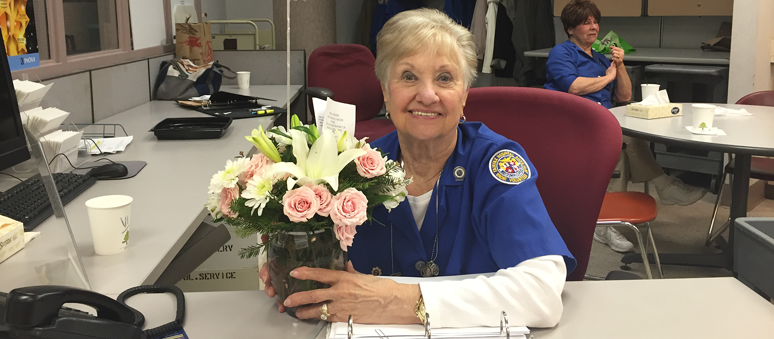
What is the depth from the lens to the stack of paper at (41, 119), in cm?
170.6
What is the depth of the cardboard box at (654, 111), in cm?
289.6
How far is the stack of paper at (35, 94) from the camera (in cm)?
164.5
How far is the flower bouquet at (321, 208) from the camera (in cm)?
89.6
